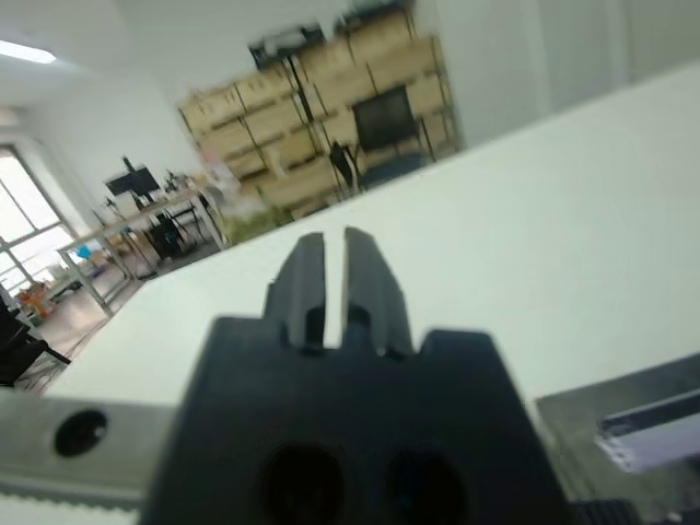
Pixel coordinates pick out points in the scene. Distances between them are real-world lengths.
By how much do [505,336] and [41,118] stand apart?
506.0 cm

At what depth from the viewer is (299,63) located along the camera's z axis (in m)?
2.344

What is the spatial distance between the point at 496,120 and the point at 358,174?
1.068 metres

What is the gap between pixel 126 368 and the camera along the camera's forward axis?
0.372m

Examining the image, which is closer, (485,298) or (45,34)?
(485,298)

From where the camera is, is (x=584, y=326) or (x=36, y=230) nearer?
(x=584, y=326)

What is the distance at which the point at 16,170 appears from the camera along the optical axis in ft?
12.530

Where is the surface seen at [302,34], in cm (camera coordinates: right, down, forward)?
(-20.0, -161.4, 226.2)

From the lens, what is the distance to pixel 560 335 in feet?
0.627

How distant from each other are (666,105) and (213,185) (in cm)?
242.2

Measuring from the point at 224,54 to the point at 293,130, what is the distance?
0.948 m

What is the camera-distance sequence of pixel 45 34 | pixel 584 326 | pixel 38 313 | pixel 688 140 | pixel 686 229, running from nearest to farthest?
pixel 584 326
pixel 686 229
pixel 688 140
pixel 45 34
pixel 38 313

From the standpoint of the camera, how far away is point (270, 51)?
2.306 m

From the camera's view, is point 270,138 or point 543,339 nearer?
point 543,339

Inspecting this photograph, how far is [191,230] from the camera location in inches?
155.82

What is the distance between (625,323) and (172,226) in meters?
4.252

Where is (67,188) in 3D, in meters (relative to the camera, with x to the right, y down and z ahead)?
(-3.193, -0.915, 3.878)

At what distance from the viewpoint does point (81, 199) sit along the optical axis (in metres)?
3.909

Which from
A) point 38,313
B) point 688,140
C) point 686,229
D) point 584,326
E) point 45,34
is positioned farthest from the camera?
point 38,313

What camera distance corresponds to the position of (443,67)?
7.476ft

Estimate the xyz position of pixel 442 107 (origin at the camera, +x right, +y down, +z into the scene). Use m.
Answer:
(0.827, -1.162, 2.395)

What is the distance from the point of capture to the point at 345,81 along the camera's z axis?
93.04 inches

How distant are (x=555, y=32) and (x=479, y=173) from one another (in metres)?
2.464
